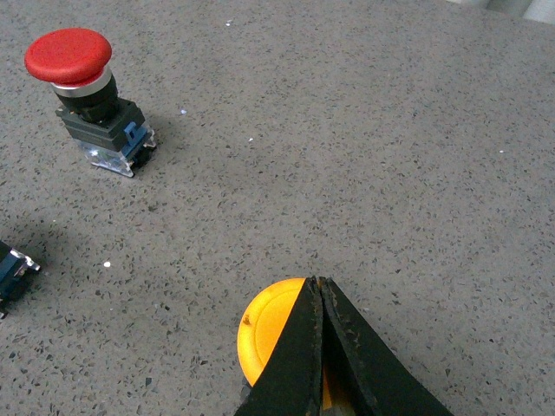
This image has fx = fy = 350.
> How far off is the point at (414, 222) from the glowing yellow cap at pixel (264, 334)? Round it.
14 cm
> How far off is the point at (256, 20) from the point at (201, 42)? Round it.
6 cm
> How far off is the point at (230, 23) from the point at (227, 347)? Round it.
28 cm
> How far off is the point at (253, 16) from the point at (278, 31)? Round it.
3 cm
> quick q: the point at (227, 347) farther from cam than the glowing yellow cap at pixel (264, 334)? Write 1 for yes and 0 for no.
1
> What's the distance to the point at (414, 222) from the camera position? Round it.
21 cm
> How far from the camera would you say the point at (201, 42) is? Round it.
30 cm
